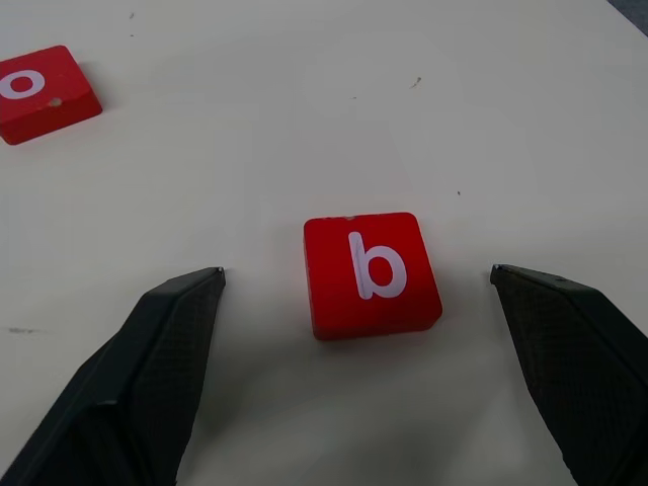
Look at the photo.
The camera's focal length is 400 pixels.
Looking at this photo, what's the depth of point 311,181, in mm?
120 mm
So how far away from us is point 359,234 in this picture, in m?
0.100 m
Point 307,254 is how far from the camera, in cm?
9.7 cm
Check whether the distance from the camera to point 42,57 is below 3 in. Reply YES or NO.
NO
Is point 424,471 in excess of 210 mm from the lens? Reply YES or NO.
NO
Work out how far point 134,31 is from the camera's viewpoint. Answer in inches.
6.0 in
